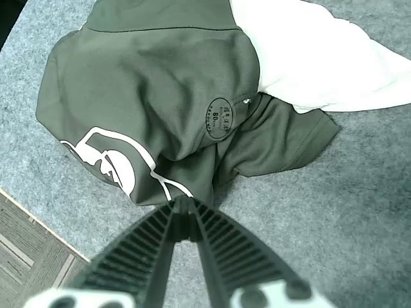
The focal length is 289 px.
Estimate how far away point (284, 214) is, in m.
0.260
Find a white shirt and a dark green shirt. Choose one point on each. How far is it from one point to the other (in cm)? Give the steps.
White shirt: pixel (321, 57), depth ~ 23.8 cm
Dark green shirt: pixel (148, 96), depth ~ 22.1 cm
Offset across the image ~ 14.2 cm
Depth offset = 23.8 - 22.1 = 1.7 cm
Total distance = sqrt(offset across the image**2 + depth offset**2) = sqrt(14.2**2 + 1.7**2) = 14.3 cm
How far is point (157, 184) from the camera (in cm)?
23.7
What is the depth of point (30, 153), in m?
0.330
